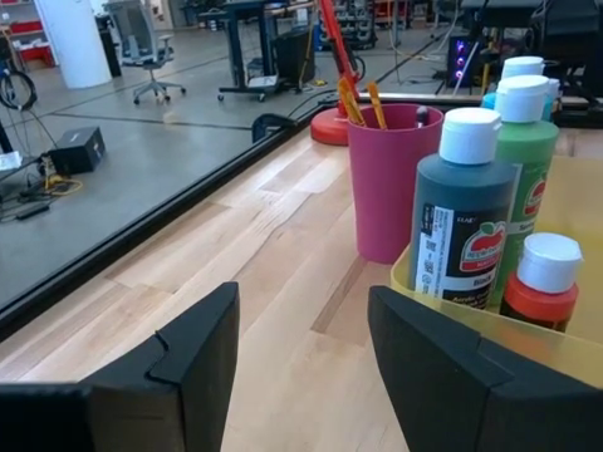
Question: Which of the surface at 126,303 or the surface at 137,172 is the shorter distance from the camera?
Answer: surface at 126,303

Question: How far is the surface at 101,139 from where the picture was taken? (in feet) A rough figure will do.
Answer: 9

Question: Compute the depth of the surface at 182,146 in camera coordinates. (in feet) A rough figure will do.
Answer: 9

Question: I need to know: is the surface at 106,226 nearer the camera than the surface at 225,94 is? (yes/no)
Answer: Yes

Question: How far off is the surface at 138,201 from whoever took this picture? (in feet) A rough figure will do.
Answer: 7

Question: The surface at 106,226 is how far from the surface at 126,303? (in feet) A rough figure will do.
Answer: 6

